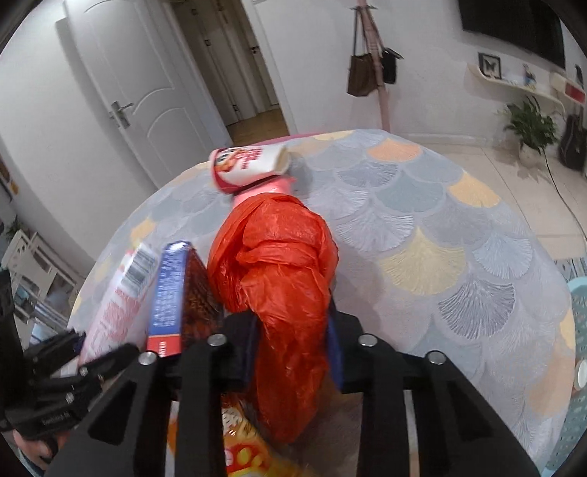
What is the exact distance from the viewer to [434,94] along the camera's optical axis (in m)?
1.133

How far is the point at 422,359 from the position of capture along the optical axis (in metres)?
0.066

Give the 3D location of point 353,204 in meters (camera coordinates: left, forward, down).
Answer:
(-0.050, 0.187, -0.028)

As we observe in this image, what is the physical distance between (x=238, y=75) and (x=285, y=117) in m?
1.646

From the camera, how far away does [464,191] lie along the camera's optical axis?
0.157 m

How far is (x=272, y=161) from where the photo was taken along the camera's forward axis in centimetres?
18.9

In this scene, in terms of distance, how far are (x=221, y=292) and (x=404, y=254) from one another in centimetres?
11.9

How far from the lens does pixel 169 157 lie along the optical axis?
4.706ft

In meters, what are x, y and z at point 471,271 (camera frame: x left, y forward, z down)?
(-0.117, 0.119, 0.021)

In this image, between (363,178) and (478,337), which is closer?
(478,337)

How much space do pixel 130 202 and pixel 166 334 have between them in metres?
1.536

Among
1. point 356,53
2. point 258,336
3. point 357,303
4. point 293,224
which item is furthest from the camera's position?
point 356,53

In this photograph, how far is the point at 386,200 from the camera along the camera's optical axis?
0.178m

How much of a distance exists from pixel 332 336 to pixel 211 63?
3368mm

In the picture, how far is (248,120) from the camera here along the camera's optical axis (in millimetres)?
2849

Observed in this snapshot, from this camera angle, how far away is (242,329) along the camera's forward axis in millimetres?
85

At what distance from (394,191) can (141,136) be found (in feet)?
5.161

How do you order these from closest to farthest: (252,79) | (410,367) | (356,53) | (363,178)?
(410,367)
(363,178)
(356,53)
(252,79)

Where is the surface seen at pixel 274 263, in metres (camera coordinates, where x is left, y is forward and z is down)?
(0.009, 0.106, 0.012)

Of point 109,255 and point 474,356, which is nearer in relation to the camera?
point 474,356

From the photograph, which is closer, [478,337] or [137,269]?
[478,337]

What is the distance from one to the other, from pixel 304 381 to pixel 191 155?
76.02 inches

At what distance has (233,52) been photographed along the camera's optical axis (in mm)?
2205
